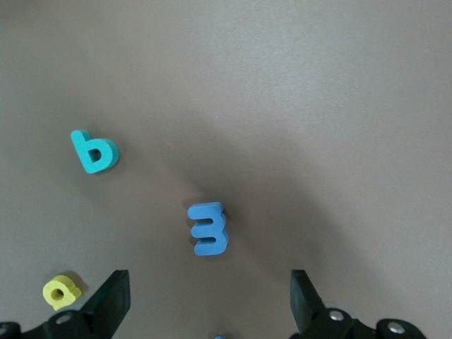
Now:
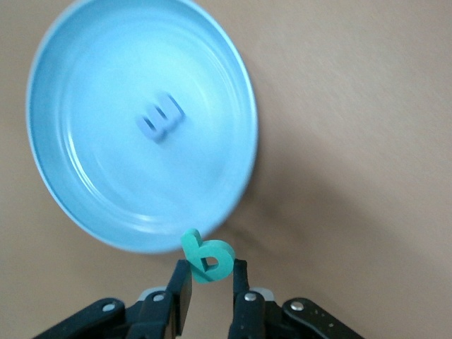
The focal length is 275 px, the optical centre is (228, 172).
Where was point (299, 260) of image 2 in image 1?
[88, 29]
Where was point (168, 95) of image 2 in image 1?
out of view
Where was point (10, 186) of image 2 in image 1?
out of view
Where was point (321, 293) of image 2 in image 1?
[109, 73]
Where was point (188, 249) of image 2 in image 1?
moved
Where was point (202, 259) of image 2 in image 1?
moved
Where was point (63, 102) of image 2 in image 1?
out of view
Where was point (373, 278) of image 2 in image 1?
[163, 55]
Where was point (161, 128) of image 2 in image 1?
out of view
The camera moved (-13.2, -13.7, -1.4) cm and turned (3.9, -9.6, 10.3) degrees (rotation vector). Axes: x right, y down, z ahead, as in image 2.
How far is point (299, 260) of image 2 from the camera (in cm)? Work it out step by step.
Match in image 1: (88, 29)
Lens distortion: small
Without the rotation = (88, 29) rotated by (-3.9, 9.6, -10.3) degrees = (126, 81)
Disparity in y = 81 - 260 = -179 px
Pixels from centre = 81 - 172 = -91 px
Depth = (focal length * move down - pixels from centre * move ahead) / disparity = (275 * (-13.7) - (-91) * (-1.4)) / (-179) = (-3767.5 - 127.4) / (-179) = -3894.9 / (-179) = 21.8 cm
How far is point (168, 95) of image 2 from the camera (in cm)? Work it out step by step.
Match in image 1: out of view, so can't triangulate
Depth: about 21.4 cm
